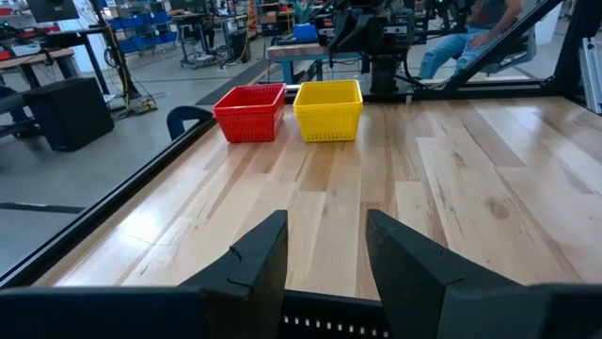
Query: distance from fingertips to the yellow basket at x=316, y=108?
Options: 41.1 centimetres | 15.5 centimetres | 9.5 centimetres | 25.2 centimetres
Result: 41.1 centimetres
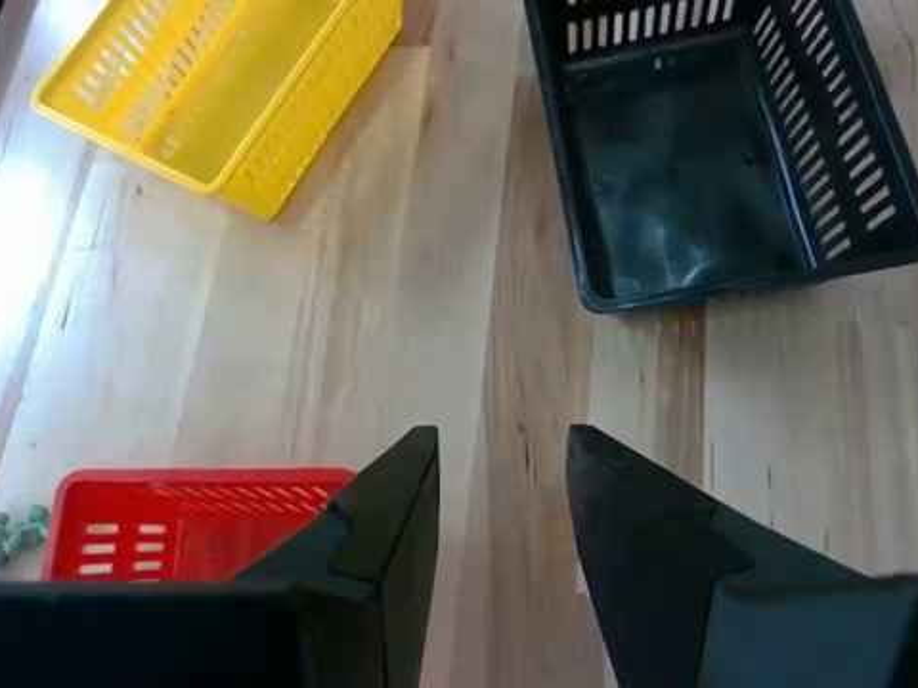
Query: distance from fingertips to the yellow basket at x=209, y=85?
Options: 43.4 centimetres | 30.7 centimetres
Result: 30.7 centimetres
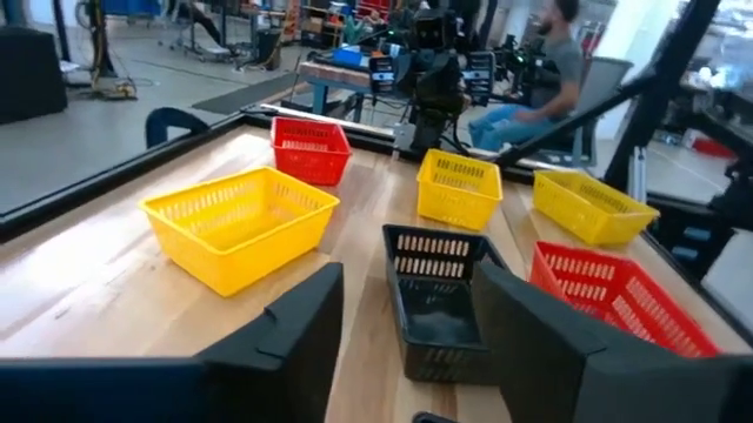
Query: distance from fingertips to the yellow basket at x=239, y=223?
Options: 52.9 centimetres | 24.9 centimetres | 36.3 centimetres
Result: 36.3 centimetres
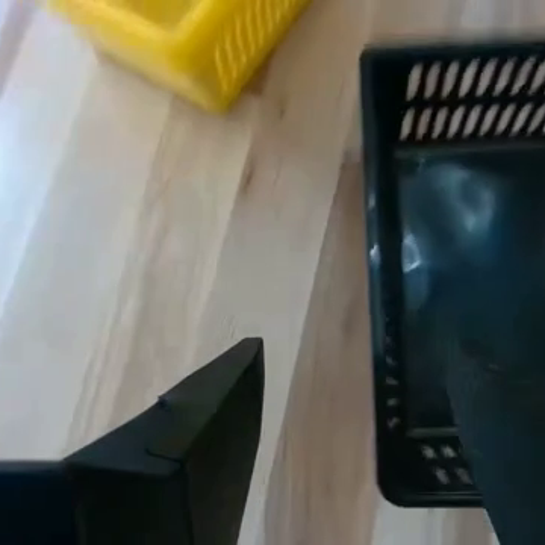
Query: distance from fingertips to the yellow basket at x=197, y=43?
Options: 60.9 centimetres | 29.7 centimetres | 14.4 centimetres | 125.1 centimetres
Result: 14.4 centimetres
